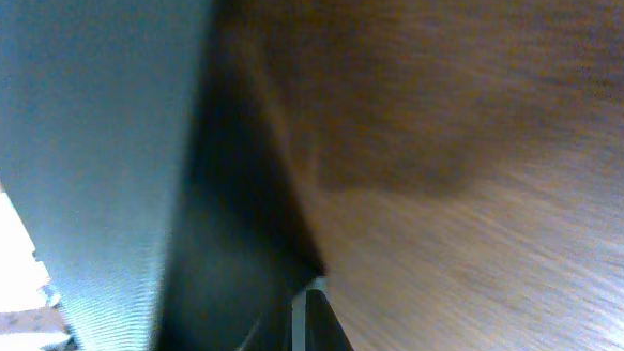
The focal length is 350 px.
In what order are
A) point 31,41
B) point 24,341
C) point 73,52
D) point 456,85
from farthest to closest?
1. point 24,341
2. point 31,41
3. point 73,52
4. point 456,85

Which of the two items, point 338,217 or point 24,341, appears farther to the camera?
point 24,341

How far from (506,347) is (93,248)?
0.126 metres

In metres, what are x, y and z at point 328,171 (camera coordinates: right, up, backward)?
(0.005, 0.001, -0.112)

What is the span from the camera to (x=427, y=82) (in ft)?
0.242

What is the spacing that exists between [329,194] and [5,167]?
0.171 metres

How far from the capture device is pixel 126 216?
0.307ft

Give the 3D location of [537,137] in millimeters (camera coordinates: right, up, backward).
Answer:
(41, 7, -64)

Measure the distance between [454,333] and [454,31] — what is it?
0.087m

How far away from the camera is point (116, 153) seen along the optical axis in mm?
96

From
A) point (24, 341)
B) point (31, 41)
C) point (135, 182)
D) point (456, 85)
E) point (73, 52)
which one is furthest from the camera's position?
point (24, 341)

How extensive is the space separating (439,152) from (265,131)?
2.62 inches

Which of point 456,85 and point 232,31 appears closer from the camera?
point 456,85

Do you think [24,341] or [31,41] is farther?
[24,341]

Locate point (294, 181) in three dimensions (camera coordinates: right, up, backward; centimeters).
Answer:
(-0.6, -0.2, -12.9)

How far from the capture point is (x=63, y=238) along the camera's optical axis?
0.125 meters

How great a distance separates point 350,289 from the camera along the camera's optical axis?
0.453 feet

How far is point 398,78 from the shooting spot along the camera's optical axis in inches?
3.07

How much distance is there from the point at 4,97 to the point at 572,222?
0.760 ft

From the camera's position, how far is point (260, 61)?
0.110 metres

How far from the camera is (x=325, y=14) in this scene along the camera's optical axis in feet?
0.275

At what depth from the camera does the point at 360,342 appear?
0.155 meters

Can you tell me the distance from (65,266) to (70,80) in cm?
6.8
